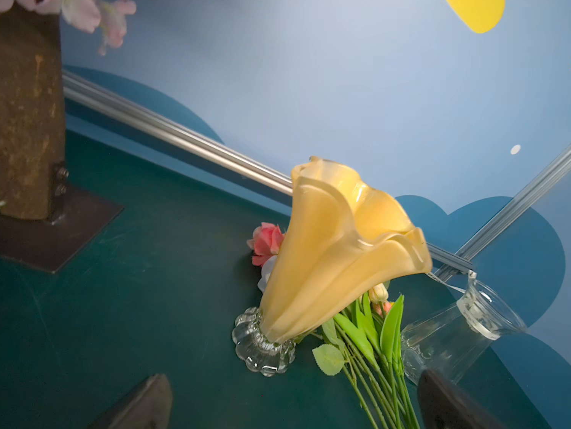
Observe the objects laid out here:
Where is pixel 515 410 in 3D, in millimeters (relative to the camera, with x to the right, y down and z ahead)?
(465, 369, 480)

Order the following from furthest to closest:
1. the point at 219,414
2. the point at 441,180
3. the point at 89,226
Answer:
the point at 441,180, the point at 89,226, the point at 219,414

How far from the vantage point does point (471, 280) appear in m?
0.38

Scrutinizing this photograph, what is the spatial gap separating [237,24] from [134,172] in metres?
0.29

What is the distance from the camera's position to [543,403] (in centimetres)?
55.5

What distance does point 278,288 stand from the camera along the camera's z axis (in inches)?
10.21

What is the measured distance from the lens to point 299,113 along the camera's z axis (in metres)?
0.54

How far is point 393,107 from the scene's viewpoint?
1.813 feet

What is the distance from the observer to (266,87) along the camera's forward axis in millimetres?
506

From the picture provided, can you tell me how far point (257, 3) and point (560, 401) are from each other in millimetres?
981

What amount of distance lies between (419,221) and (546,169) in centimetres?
35.3

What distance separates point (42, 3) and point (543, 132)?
3.061 feet

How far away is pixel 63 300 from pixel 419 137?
0.68 m

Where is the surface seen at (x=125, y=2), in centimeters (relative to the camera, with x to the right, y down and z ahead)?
(-13.8, -17.2, 23.5)

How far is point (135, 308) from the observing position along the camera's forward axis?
27.8 centimetres

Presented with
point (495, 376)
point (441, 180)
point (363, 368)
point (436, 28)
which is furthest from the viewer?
point (441, 180)

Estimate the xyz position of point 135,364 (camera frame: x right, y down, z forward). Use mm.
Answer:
(-141, 132, 241)

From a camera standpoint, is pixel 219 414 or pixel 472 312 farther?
pixel 472 312

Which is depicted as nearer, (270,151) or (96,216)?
(96,216)

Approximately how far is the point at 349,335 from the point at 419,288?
380mm

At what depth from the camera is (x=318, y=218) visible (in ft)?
0.68

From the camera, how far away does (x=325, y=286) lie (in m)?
0.23

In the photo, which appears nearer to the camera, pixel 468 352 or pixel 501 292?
pixel 468 352
